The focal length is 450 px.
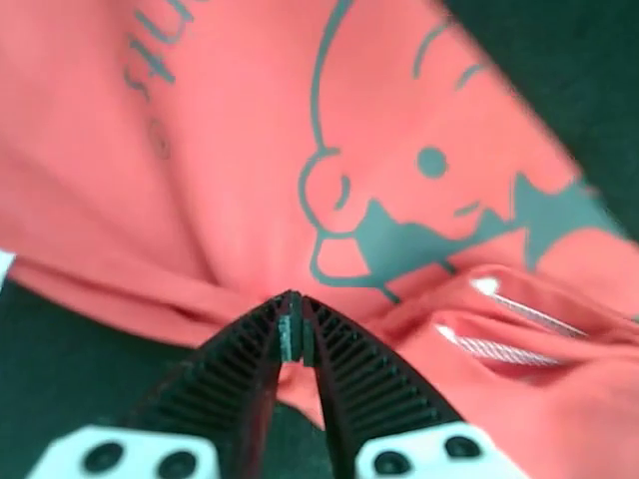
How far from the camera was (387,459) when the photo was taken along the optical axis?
75 mm

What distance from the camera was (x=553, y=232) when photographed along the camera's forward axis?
6.27 inches

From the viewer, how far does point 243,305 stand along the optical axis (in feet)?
0.506

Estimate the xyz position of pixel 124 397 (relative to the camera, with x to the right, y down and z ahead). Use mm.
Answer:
(-73, 64, 175)

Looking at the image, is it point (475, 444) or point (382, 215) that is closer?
point (475, 444)

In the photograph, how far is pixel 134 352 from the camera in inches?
6.53

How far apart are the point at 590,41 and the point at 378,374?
0.127 metres

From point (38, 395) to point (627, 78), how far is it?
0.788 feet

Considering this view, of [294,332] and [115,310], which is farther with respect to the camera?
[115,310]

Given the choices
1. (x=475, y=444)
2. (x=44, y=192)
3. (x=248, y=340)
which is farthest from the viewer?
(x=44, y=192)

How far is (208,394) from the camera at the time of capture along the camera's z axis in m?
0.090

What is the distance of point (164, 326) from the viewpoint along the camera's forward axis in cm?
15.6

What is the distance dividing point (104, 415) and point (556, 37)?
0.211m

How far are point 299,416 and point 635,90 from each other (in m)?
0.166

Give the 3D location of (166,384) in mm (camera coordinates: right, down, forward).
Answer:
(-29, 30, 90)

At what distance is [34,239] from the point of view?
14.7 cm

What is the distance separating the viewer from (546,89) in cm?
14.9
